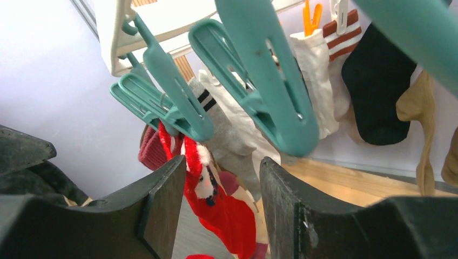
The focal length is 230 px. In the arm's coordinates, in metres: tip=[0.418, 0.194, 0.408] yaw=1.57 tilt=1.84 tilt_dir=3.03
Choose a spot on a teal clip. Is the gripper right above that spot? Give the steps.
Teal clip: at (186, 116)
Going straight down, the gripper lands at: (221, 160)
Error right in the image ≈ -0.001 m
Error up in the image ≈ -0.013 m, after correcting for the viewing angle (in raw pixels, the point is above the landing spot)
Image right, in the arm's axes = (cos(yaw), sin(yaw)) = (cos(1.57), sin(1.57)) = (0.001, 1.000)
Image up, in the arm's axes = (-sin(yaw), cos(yaw)) = (-1.000, 0.001)
Move = error right × image right + error up × image up = -0.001 × (0.001, 1.000) + (-0.013) × (-1.000, 0.001) = (0.013, -0.001) m
Target = tip + move = (0.418, 0.194) + (0.013, -0.001) = (0.431, 0.193) m
Distance to move = √(0.013² + (-0.001)²) = 0.013 m
Lined up (within 0.02 m)? 0.013 < 0.02, so yes
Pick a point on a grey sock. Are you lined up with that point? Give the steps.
Grey sock: at (231, 151)
Going straight down, the gripper lands at: (221, 160)
Error right in the image ≈ -0.042 m, after correcting for the viewing angle (in raw pixels, the point is right of the landing spot)
Error up in the image ≈ 0.204 m
Image right, in the arm's axes = (cos(yaw), sin(yaw)) = (cos(1.57), sin(1.57)) = (0.001, 1.000)
Image up, in the arm's axes = (-sin(yaw), cos(yaw)) = (-1.000, 0.001)
Move = error right × image right + error up × image up = -0.042 × (0.001, 1.000) + 0.204 × (-1.000, 0.001) = (-0.204, -0.042) m
Target = tip + move = (0.418, 0.194) + (-0.204, -0.042) = (0.214, 0.152) m
Distance to move = √((-0.204)² + (-0.042)²) = 0.208 m
Lined up (within 0.02 m)? 0.208 ≥ 0.02, so no
